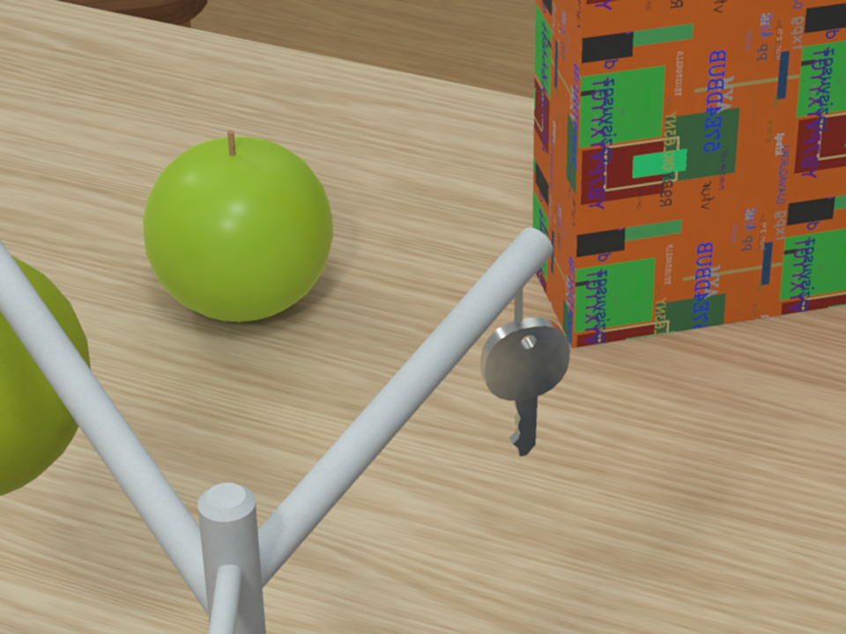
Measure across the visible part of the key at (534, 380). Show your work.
Real size ≈ 1.9 cm
Edges: (497, 397), (567, 366)
Size in the image = √((567 − 497)² + (397 − 366)²) = 77 px
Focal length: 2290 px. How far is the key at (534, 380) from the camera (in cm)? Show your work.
Distance = focal length × real size / size in the image = 2290 × 1.9 / 77 = 56.5 cm
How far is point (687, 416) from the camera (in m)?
0.853
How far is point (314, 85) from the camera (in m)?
1.055
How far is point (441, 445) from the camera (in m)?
0.843
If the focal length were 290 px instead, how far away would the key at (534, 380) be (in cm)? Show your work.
Distance = focal length × real size / size in the image = 290 × 1.9 / 77 = 7.2 cm
